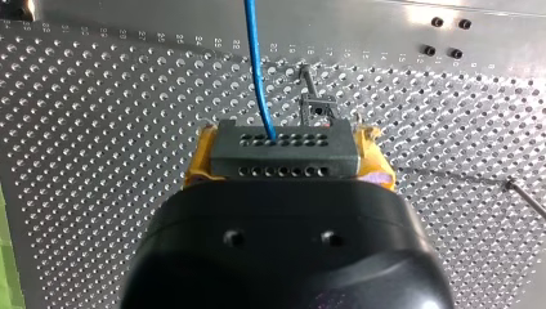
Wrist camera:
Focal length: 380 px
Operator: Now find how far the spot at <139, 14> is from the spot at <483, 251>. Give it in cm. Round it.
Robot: 54
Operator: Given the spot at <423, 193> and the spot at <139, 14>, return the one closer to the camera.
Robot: spot at <139, 14>
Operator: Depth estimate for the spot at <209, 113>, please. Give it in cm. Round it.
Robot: 45
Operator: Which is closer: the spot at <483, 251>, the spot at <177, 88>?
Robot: spot at <177, 88>
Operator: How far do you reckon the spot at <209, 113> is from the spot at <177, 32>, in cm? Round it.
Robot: 9
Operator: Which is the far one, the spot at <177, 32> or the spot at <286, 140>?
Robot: spot at <177, 32>
